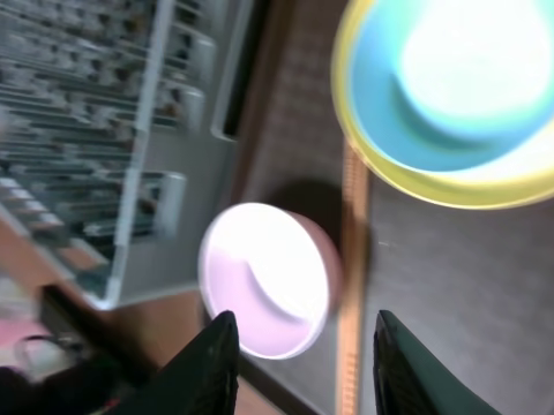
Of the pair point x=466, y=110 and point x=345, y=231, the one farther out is point x=345, y=231.
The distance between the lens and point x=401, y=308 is 27.0 cm.
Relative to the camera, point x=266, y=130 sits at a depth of 33.1 cm.
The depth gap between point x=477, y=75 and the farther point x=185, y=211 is 10.6 cm.
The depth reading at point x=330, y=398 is 31.0 cm.
